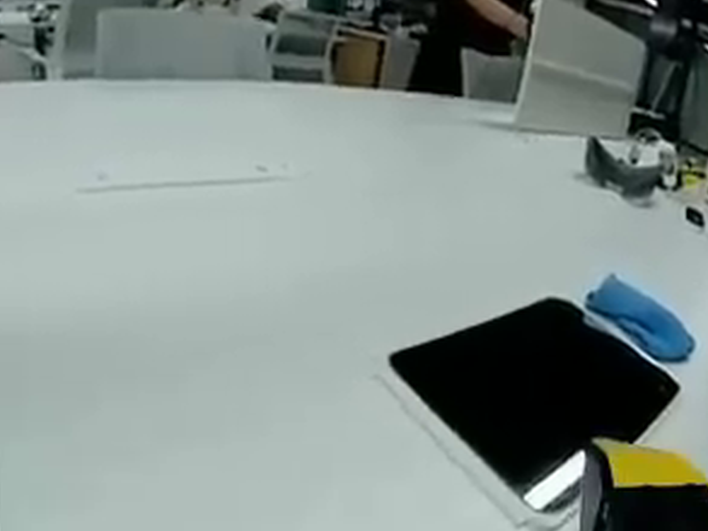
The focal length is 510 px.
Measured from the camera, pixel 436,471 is 0.279 m away.
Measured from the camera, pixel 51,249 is 0.403 m away.
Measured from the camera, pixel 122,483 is 0.226 m away.
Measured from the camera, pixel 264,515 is 0.233 m away.
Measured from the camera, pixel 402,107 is 1.275 m away.
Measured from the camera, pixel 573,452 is 0.302 m away.
